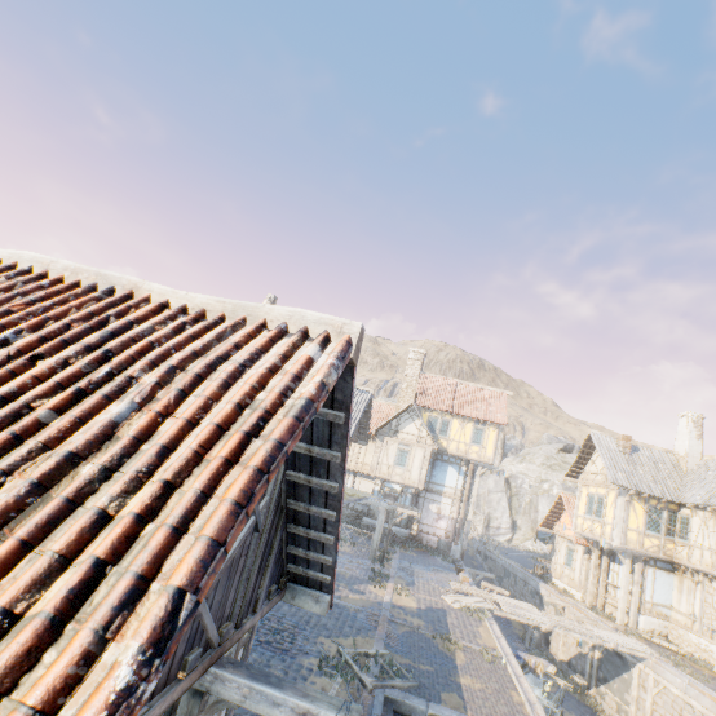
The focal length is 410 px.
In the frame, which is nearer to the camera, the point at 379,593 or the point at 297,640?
the point at 297,640

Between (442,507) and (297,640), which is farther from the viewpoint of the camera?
(442,507)

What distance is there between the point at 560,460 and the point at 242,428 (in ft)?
236

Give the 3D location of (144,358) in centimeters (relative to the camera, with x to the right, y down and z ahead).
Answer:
(-151, 1, 291)

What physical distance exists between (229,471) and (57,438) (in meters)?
0.93

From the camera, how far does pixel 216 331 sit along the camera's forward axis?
3362 millimetres

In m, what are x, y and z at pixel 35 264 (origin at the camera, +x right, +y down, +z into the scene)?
(-3.08, -0.88, 3.98)

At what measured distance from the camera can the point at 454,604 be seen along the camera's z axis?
684 inches

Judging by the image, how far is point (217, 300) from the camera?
3634mm

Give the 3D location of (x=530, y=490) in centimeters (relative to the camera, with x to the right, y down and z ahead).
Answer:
(2604, 2016, 6190)

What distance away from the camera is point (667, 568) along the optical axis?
21591 mm

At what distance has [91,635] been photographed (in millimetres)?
1360

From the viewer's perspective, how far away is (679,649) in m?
19.4

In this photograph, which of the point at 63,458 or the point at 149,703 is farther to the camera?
the point at 149,703

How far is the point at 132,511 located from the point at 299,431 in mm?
929

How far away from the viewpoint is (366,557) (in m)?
22.0

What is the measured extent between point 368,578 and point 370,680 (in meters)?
8.83

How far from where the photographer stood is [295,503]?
4635 mm

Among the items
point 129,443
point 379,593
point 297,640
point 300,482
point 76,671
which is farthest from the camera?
point 379,593

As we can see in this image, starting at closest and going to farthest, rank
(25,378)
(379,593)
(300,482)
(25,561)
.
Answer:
(25,561) < (25,378) < (300,482) < (379,593)

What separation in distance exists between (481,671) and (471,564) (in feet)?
88.1

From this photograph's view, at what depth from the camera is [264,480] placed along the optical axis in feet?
6.78

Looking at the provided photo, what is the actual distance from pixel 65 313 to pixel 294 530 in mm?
3296
